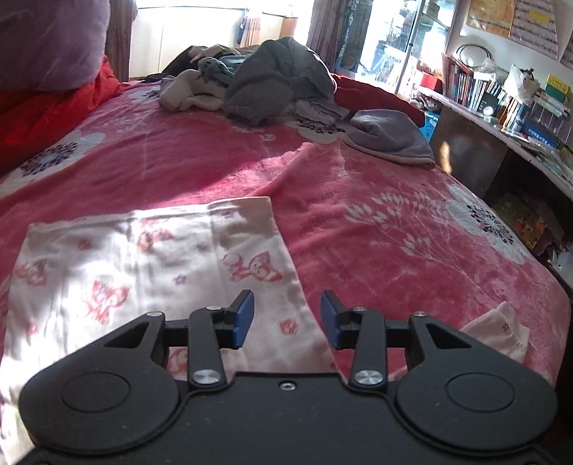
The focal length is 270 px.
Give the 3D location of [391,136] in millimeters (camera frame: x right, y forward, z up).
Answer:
(224, 532, 205)

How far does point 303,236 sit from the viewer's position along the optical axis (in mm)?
300

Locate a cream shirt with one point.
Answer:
(140, 261)

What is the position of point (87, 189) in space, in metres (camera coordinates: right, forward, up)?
(-0.261, 0.290, 0.057)

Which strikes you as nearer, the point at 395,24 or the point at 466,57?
the point at 466,57

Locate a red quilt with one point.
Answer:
(48, 117)

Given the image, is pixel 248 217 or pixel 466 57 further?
pixel 466 57

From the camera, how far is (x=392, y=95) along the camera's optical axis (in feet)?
2.164

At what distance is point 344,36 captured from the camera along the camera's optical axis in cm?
171.6

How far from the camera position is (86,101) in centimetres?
46.2

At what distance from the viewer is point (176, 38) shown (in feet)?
7.769

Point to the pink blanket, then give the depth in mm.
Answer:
(397,224), 356 mm

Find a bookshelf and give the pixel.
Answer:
[508,102]

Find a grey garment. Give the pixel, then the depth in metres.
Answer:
[390, 135], 0.532 metres

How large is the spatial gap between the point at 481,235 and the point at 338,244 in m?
0.292

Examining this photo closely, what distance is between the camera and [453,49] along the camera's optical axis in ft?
4.142

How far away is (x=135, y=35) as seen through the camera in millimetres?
2090

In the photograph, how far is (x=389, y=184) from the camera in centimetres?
43.9

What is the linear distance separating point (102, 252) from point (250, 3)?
3.524 meters

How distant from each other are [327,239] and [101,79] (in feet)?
2.489

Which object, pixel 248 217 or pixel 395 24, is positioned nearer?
pixel 248 217

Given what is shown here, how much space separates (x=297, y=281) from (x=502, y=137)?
105.7 centimetres
